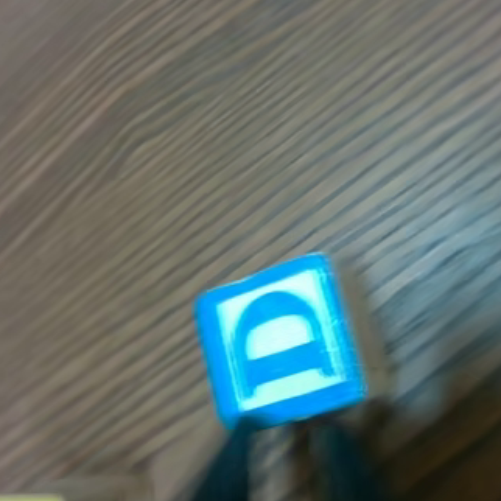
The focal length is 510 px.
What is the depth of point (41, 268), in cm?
16.1
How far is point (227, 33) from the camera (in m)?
0.155
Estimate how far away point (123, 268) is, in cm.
15.1
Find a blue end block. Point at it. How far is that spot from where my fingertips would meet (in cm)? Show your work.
Where the fingertips would meet: pixel (300, 444), depth: about 9.5 cm
Blue end block: pixel (280, 353), depth: about 10.0 cm
Forward = object depth - fingertip depth = 10.0 - 9.5 = 0.5 cm
Right of the fingertips: about -0.4 cm
Down from the fingertips: about -1.6 cm
Straight-line distance = sqrt(forward^2 + right^2 + down^2) = sqrt(0.5^2 + (-0.4)^2 + (-1.6)^2) = 1.7 cm
